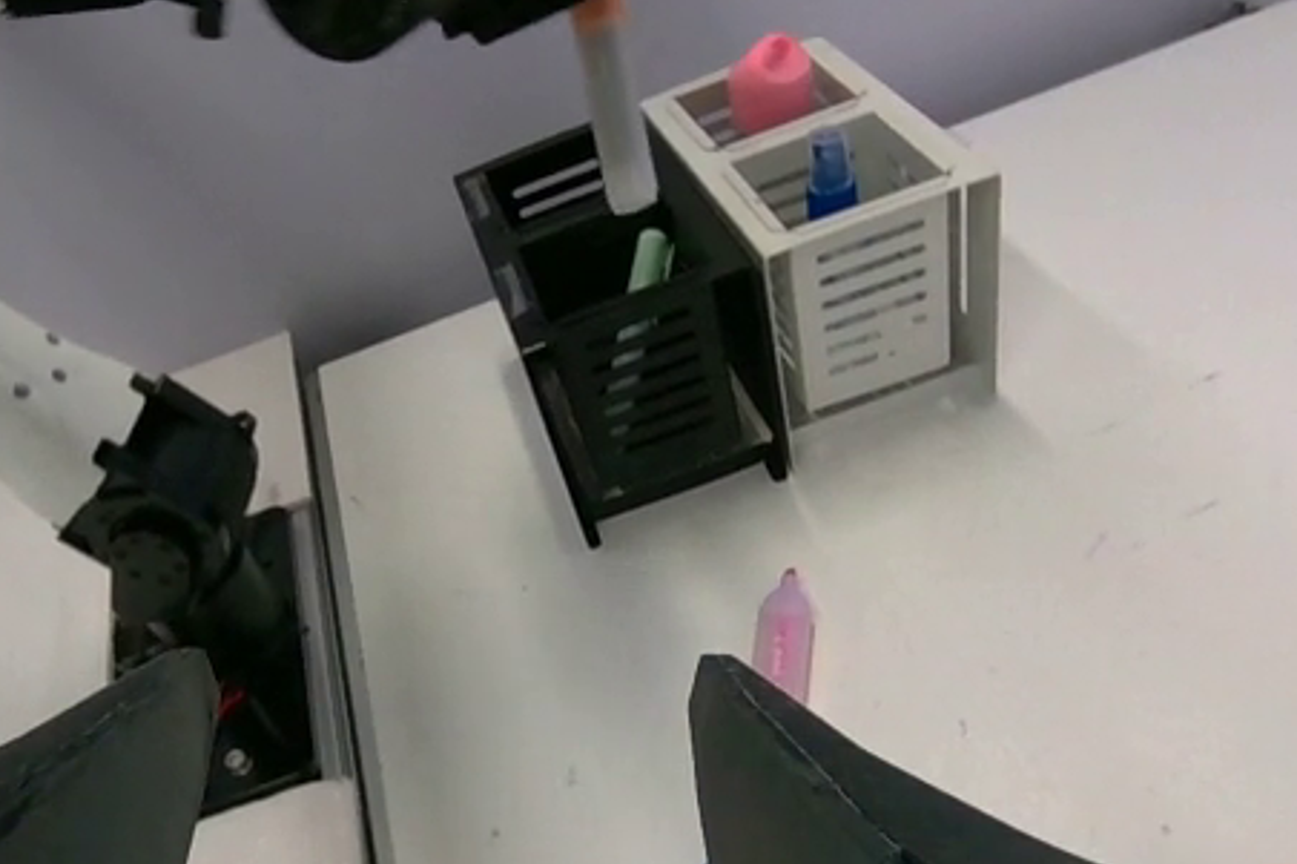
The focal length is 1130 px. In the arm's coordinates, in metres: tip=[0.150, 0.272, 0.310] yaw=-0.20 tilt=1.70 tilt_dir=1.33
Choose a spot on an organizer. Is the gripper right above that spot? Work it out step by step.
Organizer: pixel (652, 383)
Where the gripper would land: below the picture
Gap right in the picture ≈ 0.023 m
Gap up in the picture ≈ 0.344 m
Picture right, in the arm's axes = (cos(yaw), sin(yaw)) = (cos(-0.20), sin(-0.20)) = (0.980, -0.199)
Picture up, in the arm's axes = (-sin(yaw), cos(yaw)) = (0.199, 0.980)
Move = gap right * picture right + gap up * picture up = 0.023 * (0.980, -0.199) + 0.344 * (0.199, 0.980) = (0.091, 0.333) m
New position = tip + move = (0.150, 0.272) + (0.091, 0.333) = (0.241, 0.605) m
Distance to move = sqrt(0.091^2 + 0.333^2) = 0.345 m
Lined up (within 0.02 m)? 0.345 >= 0.02, so no
